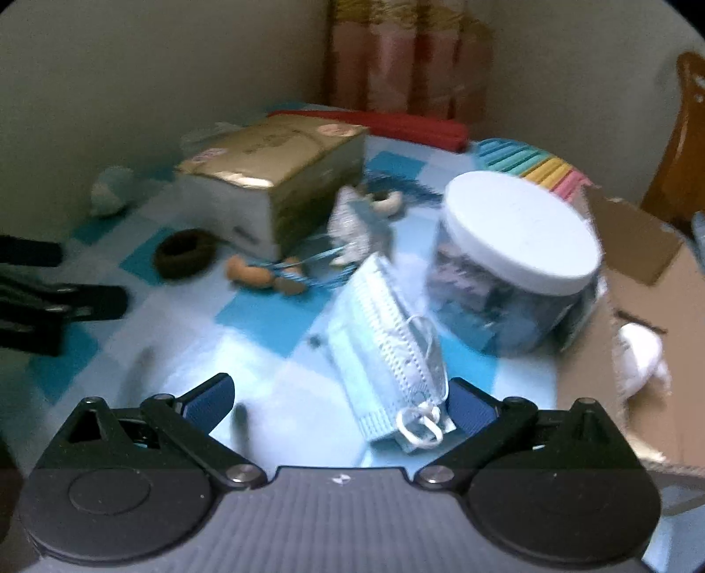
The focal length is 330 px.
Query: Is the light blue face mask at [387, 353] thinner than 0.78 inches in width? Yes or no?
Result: no
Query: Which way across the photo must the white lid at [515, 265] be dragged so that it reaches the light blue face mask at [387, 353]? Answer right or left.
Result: left
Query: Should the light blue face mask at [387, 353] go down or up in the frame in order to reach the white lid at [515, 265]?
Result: up
